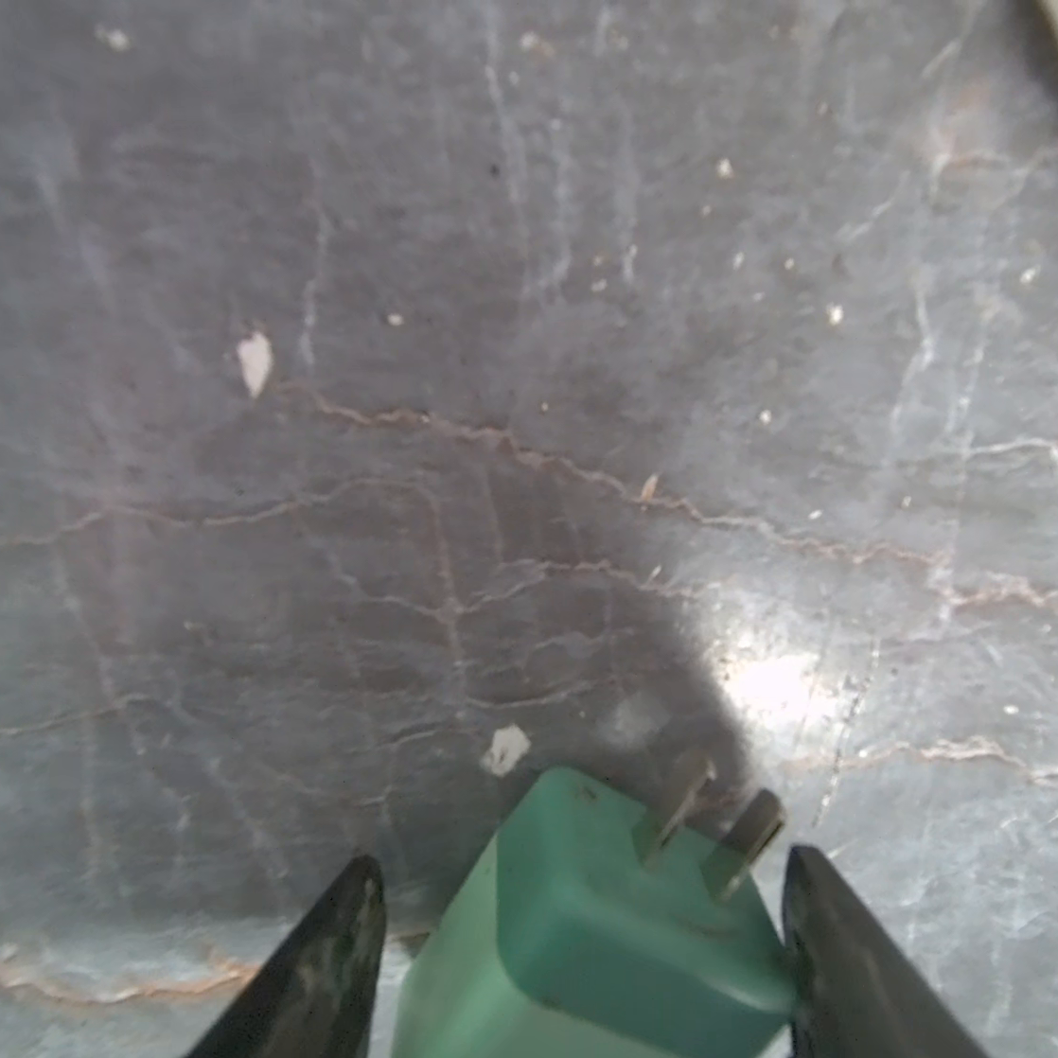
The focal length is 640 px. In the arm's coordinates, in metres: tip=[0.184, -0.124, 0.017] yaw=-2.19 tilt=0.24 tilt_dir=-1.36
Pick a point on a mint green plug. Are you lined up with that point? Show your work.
Mint green plug: at (590, 974)
Spot straight below the gripper: (570, 915)
Gap right in the image ≈ 0.000 m
Gap up in the image ≈ 0.011 m, ignoring height (the point only appears below the landing spot because of the viewpoint)
Image right, in the arm's axes = (cos(yaw), sin(yaw)) = (cos(-2.19), sin(-2.19)) = (-0.580, -0.814)
Image up, in the arm's axes = (-sin(yaw), cos(yaw)) = (0.814, -0.580)
Move = gap right * image right + gap up * image up = 0.000 * (-0.580, -0.814) + 0.011 * (0.814, -0.580) = (0.009, -0.006) m
New position = tip + move = (0.184, -0.124) + (0.009, -0.006) = (0.193, -0.130) m
Distance to move = sqrt(0.009^2 + (-0.006)^2) = 0.011 m
Lined up (within 0.02 m)? 0.011 < 0.02, so yes
